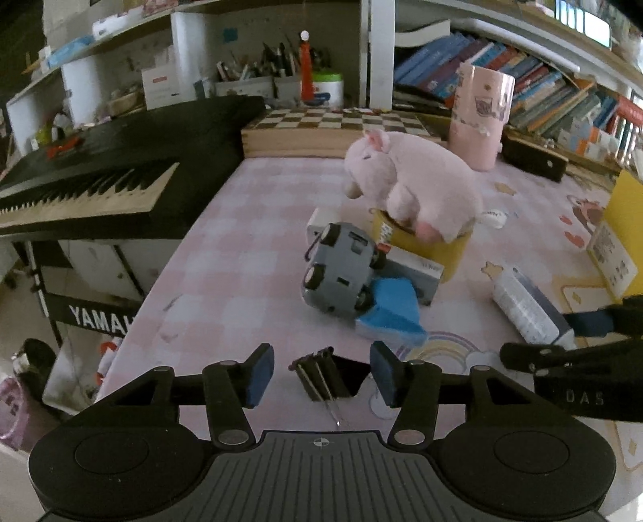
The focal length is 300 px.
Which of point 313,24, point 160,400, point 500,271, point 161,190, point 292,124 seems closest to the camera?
point 160,400

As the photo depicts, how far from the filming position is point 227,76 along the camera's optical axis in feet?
1.846

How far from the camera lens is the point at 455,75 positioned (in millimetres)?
467

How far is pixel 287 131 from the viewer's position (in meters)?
0.384

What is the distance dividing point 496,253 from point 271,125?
345mm

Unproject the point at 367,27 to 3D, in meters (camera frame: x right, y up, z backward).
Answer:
(0.080, 0.460, -0.406)

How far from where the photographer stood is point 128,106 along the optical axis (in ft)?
1.943

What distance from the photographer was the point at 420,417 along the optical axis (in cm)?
6.7

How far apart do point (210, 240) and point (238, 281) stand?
6.9 centimetres

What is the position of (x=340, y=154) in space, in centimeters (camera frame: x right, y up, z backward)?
(2.4, 17.1, -39.7)

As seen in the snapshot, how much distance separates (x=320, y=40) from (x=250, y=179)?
1.711 feet

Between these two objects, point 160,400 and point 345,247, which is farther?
point 345,247

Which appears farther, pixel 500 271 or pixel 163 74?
pixel 163 74

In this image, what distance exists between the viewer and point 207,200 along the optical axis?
0.335 metres

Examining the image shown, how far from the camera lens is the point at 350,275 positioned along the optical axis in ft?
0.610

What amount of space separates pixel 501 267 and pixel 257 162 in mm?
342

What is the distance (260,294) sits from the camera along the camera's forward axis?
22.3cm
